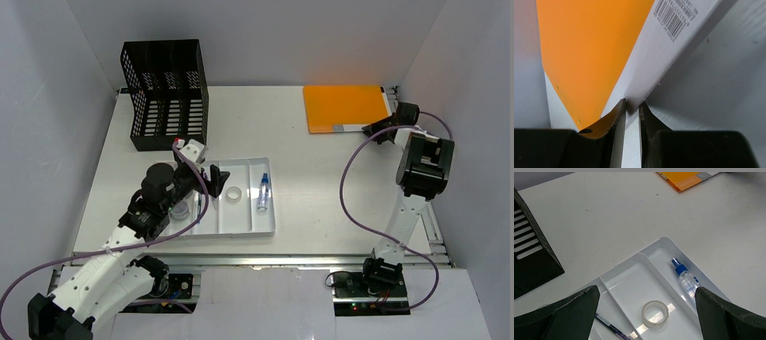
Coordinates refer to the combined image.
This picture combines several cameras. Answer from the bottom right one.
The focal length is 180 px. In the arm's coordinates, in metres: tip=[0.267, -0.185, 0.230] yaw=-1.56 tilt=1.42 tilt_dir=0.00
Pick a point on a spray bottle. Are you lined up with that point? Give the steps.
Spray bottle: pixel (685, 278)
Going straight down, the gripper lands at: (642, 336)
Offset right in the picture: about 0.087 m
Offset up in the picture: about 0.119 m
Picture right, in the arm's axes = (cos(yaw), sin(yaw)) = (cos(-1.56), sin(-1.56)) = (0.011, -1.000)
Picture up, in the arm's axes = (-sin(yaw), cos(yaw)) = (1.000, 0.011)
Move = offset right * picture right + offset up * picture up = 0.087 * (0.011, -1.000) + 0.119 * (1.000, 0.011) = (0.120, -0.086) m
Goal = tip + move = (0.267, -0.185) + (0.120, -0.086) = (0.387, -0.271) m
Length of the move = sqrt(0.120^2 + (-0.086)^2) = 0.148 m
Lined up (within 0.02 m)? 0.148 >= 0.02, so no
